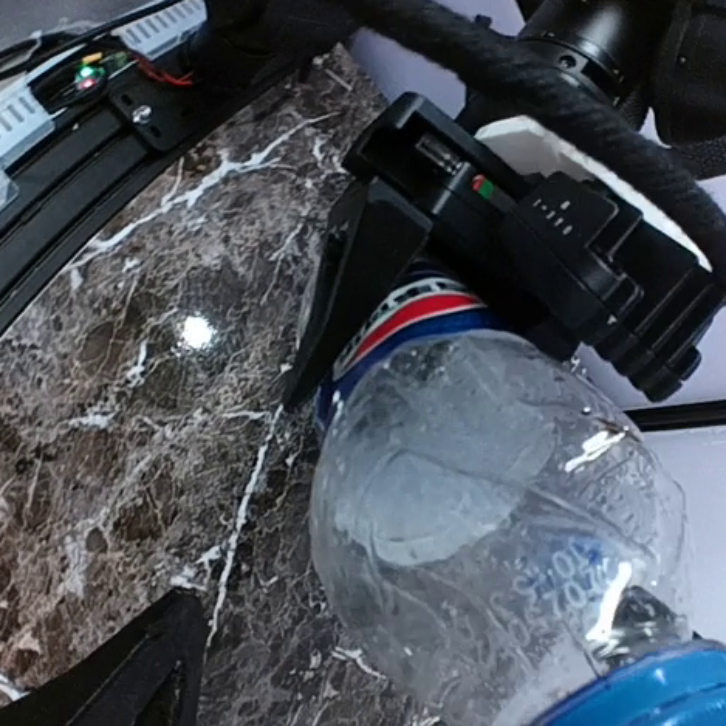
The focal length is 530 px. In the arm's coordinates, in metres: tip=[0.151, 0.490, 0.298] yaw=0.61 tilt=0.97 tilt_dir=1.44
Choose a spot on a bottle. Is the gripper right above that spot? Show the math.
Bottle: pixel (499, 494)
Where the gripper would land: (103, 505)
Gap right in the image ≈ -0.011 m (as if seen from straight overhead; perspective puts the point's pixel right of the landing spot)
Gap up in the image ≈ 0.027 m
Image right, in the arm's axes = (cos(yaw), sin(yaw)) = (cos(0.61), sin(0.61)) = (0.820, 0.573)
Image up, in the arm's axes = (-sin(yaw), cos(yaw)) = (-0.573, 0.820)
Move = gap right × image right + gap up × image up = -0.011 × (0.820, 0.573) + 0.027 × (-0.573, 0.820) = (-0.024, 0.016) m
Target = tip + move = (0.151, 0.490) + (-0.024, 0.016) = (0.127, 0.506) m
Length of the move = √((-0.024)² + 0.016²) = 0.029 m
Lined up (within 0.02 m)? 0.029 ≥ 0.02, so no
